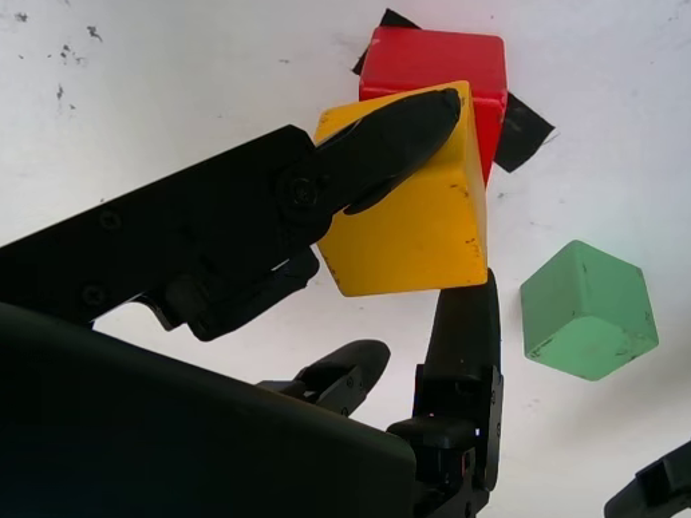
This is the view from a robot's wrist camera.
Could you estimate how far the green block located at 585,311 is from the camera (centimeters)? 24.2 cm
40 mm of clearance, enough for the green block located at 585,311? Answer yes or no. no
